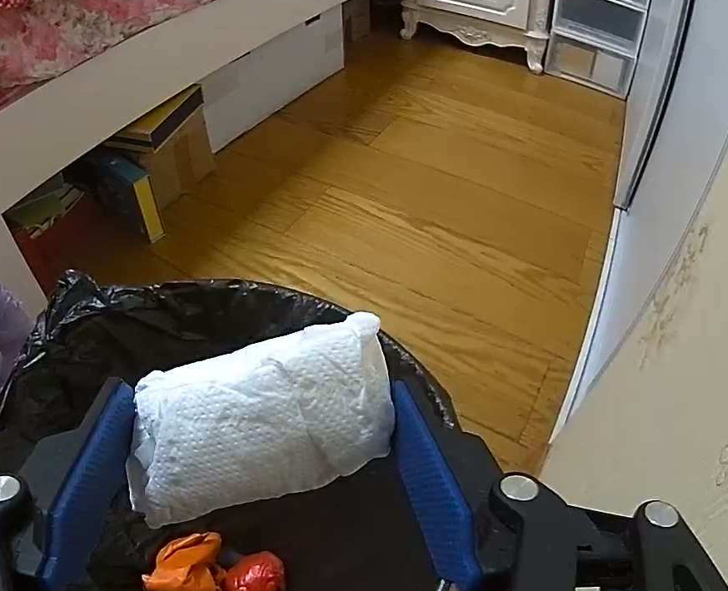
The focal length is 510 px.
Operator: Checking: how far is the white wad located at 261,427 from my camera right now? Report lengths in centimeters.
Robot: 9.7 cm
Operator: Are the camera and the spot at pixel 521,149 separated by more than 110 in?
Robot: No
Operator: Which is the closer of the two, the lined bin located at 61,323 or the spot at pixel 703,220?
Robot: The lined bin located at 61,323
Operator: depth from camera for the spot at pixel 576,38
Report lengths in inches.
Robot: 57.2 in
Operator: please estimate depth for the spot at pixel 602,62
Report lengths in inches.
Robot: 57.6 in
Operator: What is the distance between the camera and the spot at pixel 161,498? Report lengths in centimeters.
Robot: 9.2 cm
